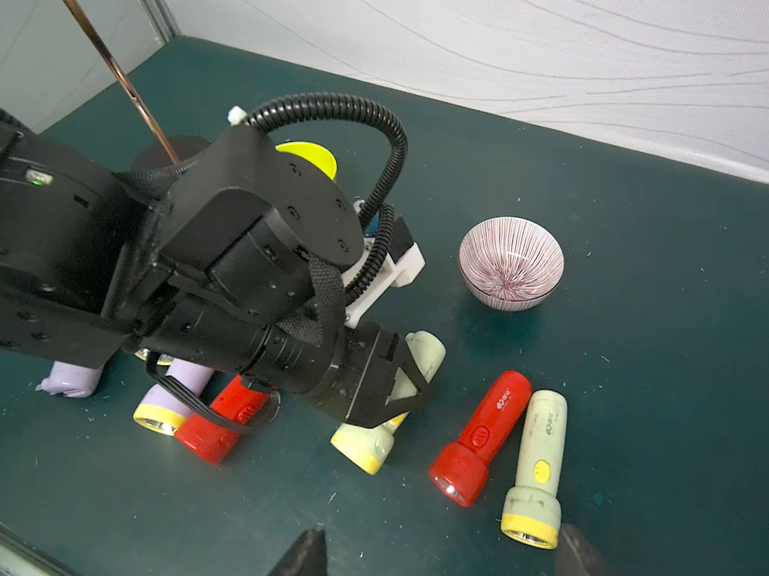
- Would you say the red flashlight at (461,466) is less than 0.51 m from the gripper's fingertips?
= Yep
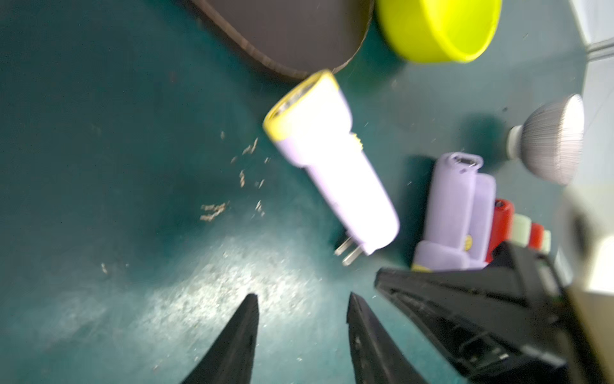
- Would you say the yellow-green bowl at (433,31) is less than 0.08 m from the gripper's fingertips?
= Nope
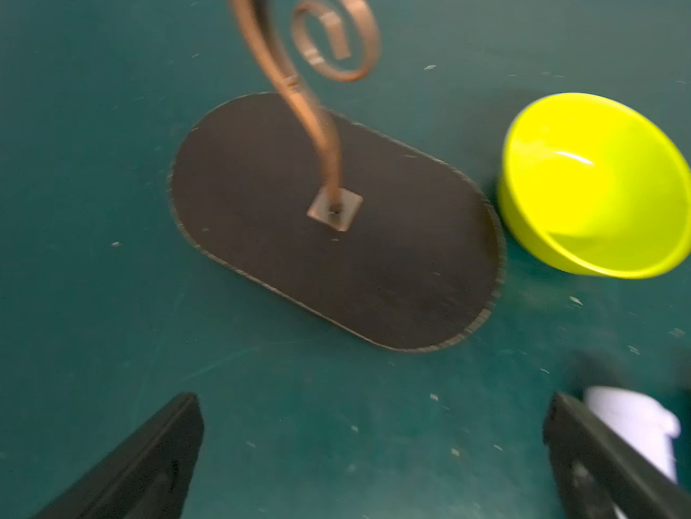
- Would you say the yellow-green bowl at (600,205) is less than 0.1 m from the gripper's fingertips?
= Nope
